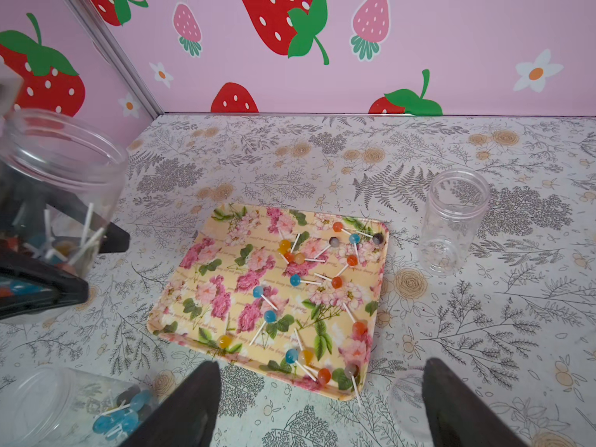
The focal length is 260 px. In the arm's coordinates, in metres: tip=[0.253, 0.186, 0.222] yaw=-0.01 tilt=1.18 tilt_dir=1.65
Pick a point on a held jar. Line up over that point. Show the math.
Held jar: at (56, 181)
Where the gripper would land: (362, 433)
Error right in the image ≈ -0.144 m
Error up in the image ≈ 0.088 m
Image right, in the arm's axes = (cos(yaw), sin(yaw)) = (cos(-0.01), sin(-0.01)) = (1.000, -0.010)
Image up, in the arm's axes = (-sin(yaw), cos(yaw)) = (0.010, 1.000)
Move = error right * image right + error up * image up = -0.144 * (1.000, -0.010) + 0.088 * (0.010, 1.000) = (-0.143, 0.089) m
Goal = tip + move = (0.253, 0.186) + (-0.143, 0.089) = (0.110, 0.275) m
Distance to move = sqrt((-0.143)^2 + 0.089^2) = 0.168 m
Already lined up (within 0.02 m)? 0.168 >= 0.02, so no
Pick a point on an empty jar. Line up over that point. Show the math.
Empty jar: at (455, 226)
Where the gripper would land: (362, 433)
Error right in the image ≈ 0.110 m
Error up in the image ≈ 0.143 m
Image right, in the arm's axes = (cos(yaw), sin(yaw)) = (cos(-0.01), sin(-0.01)) = (1.000, -0.010)
Image up, in the arm's axes = (-sin(yaw), cos(yaw)) = (0.010, 1.000)
Move = error right * image right + error up * image up = 0.110 * (1.000, -0.010) + 0.143 * (0.010, 1.000) = (0.111, 0.142) m
Goal = tip + move = (0.253, 0.186) + (0.111, 0.142) = (0.364, 0.328) m
Distance to move = sqrt(0.111^2 + 0.142^2) = 0.180 m
Already lined up (within 0.02 m)? 0.180 >= 0.02, so no
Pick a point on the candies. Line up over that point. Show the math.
Candies: at (52, 252)
Where the gripper would land: (362, 433)
Error right in the image ≈ -0.164 m
Error up in the image ≈ 0.065 m
Image right, in the arm's axes = (cos(yaw), sin(yaw)) = (cos(-0.01), sin(-0.01)) = (1.000, -0.010)
Image up, in the arm's axes = (-sin(yaw), cos(yaw)) = (0.010, 1.000)
Move = error right * image right + error up * image up = -0.164 * (1.000, -0.010) + 0.065 * (0.010, 1.000) = (-0.163, 0.067) m
Goal = tip + move = (0.253, 0.186) + (-0.163, 0.067) = (0.090, 0.253) m
Distance to move = sqrt((-0.163)^2 + 0.067^2) = 0.176 m
Already lined up (within 0.02 m)? 0.176 >= 0.02, so no
